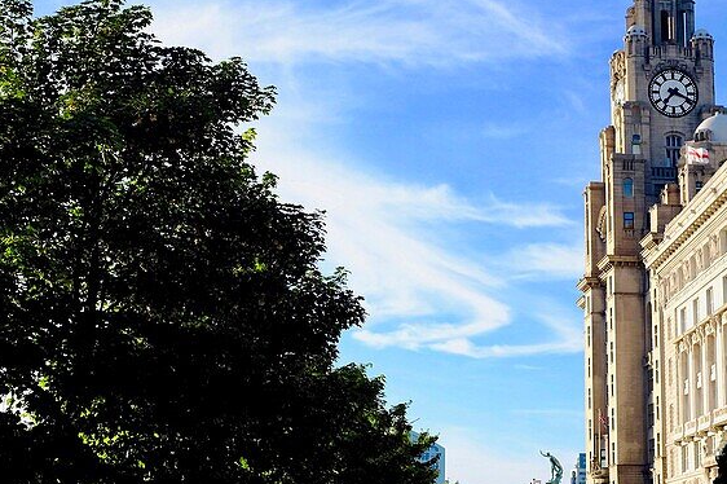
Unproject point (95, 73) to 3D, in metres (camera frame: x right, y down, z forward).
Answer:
(-3.38, -2.13, 17.74)

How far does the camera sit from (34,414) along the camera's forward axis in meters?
16.3

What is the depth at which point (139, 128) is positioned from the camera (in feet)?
56.1

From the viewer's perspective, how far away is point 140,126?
17108mm

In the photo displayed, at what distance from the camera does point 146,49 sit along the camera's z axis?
18101 mm

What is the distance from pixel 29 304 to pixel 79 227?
124 centimetres

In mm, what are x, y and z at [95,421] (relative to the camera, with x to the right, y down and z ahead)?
(-3138, 2108, 16269)

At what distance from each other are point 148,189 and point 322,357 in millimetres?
9489

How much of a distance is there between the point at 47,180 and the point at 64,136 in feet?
2.65

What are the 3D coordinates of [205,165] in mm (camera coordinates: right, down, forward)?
(-2009, -976, 17721)

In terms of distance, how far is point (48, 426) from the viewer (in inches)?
638

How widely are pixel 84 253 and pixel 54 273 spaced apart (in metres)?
0.78

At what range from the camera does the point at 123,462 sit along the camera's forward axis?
16.6 m

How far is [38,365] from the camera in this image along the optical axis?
16.1 m

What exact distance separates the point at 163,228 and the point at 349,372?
18927mm

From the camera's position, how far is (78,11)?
17.9m

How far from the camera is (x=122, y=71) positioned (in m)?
17.9

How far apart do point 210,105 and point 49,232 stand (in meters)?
2.50
